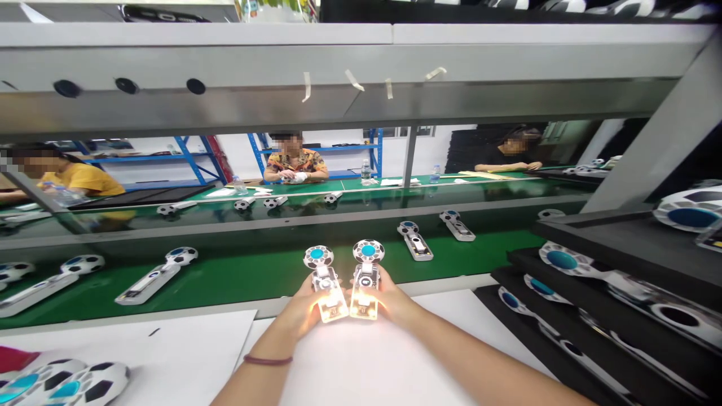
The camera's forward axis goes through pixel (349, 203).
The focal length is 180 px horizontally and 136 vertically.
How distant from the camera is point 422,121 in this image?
95.7cm

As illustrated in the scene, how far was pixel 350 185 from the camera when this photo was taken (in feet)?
4.279

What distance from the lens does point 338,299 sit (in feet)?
1.038

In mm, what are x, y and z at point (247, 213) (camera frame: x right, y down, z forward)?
(-521, 67, 906)

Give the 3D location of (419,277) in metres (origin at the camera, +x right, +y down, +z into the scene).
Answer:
(0.166, 0.233, 0.421)

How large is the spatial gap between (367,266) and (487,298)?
23.5 centimetres

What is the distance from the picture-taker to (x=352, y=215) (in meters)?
0.779

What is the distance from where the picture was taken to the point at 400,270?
0.444 meters

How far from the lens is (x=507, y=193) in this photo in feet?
6.254

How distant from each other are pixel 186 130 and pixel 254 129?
0.842 m

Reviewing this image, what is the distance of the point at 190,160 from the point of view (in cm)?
300.1

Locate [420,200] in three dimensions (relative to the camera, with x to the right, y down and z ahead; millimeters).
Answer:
(544, -32, 1350)

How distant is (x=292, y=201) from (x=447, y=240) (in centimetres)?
93.4

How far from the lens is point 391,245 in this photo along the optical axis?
1.882 feet

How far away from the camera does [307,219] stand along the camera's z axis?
2.539 feet
